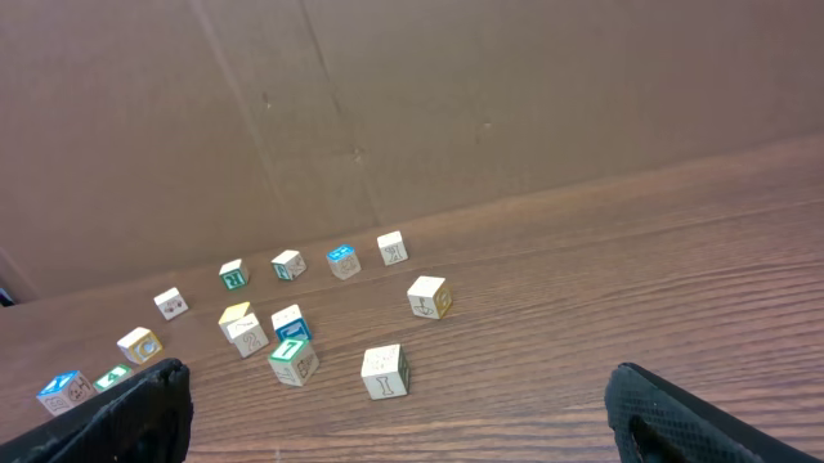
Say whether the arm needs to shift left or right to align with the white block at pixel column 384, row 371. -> Left
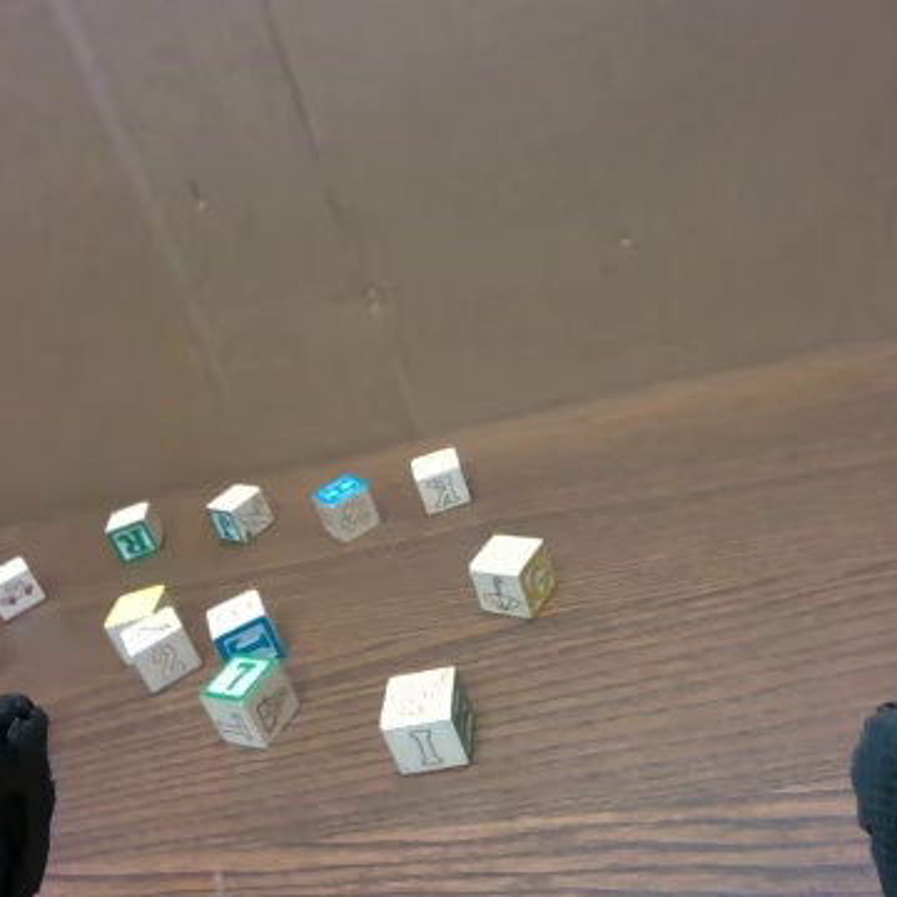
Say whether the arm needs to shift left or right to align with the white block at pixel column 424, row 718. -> Left
